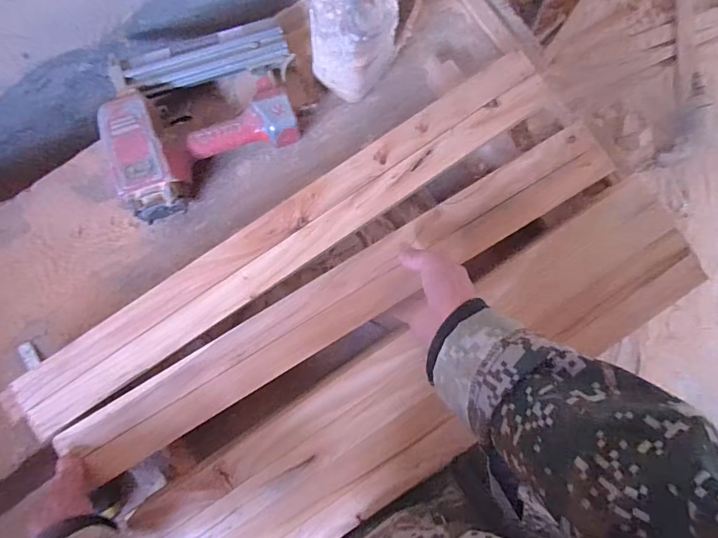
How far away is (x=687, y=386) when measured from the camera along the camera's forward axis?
1.362 metres

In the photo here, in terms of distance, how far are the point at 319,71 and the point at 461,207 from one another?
268mm

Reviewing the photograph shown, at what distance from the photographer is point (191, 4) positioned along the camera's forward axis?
2.019 ft

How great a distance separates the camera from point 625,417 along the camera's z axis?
28.6cm

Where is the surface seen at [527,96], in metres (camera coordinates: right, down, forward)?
(0.214, -0.223, 0.561)

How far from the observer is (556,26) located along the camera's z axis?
1354 mm

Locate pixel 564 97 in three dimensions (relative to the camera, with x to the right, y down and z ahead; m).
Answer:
(0.667, -0.562, 1.433)

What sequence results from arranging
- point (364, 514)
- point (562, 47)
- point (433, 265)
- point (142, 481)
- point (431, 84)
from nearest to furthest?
point (433, 265)
point (364, 514)
point (142, 481)
point (431, 84)
point (562, 47)

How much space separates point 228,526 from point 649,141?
1.550m

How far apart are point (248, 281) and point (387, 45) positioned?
336 mm

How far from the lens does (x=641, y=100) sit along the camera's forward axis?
140.1 cm

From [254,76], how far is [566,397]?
0.559 metres

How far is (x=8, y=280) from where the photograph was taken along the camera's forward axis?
0.574 m

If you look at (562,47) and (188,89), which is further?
(562,47)

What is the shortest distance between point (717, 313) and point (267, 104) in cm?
155.2

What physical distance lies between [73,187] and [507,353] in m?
0.610

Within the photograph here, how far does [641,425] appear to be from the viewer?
0.920 feet

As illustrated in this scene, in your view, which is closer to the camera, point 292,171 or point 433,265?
point 433,265

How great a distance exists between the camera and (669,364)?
1369mm

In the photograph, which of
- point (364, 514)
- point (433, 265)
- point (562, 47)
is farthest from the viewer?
point (562, 47)

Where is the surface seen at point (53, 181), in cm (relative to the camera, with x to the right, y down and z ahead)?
(-44.3, -12.7, 58.3)

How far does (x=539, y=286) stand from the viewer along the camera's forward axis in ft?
1.797

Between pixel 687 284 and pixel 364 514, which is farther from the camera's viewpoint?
pixel 687 284
